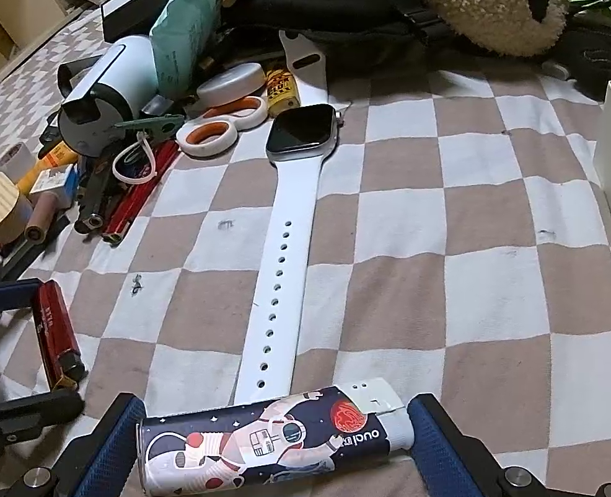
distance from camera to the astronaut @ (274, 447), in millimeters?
~94 mm
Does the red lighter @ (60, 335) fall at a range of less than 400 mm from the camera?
yes
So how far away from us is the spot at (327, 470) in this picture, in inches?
~3.7 in
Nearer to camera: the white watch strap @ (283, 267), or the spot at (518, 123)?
the white watch strap @ (283, 267)
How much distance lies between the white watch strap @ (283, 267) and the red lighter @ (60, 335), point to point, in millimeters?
~118 mm
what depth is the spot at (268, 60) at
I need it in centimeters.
~27.9 cm
